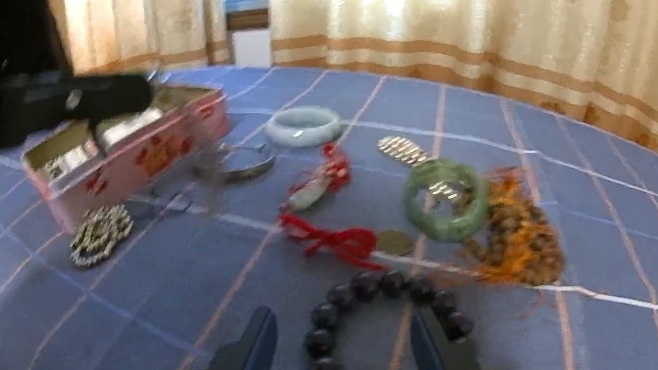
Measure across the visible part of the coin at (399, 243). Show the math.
Real size ≈ 2.3 cm
Edge pixels: (376, 243), (413, 243)
Size in pixels = 413 − 376 = 37 px
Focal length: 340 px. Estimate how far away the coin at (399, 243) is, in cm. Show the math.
Distance from the camera = focal length × real size / size in pixels = 340 × 2.3 / 37 = 21.1 cm
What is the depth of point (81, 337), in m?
0.135
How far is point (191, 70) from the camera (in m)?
0.558
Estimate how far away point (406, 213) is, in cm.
22.2
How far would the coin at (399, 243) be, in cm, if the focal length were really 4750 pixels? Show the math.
Distance from the camera = focal length × real size / size in pixels = 4750 × 2.3 / 37 = 295.3 cm
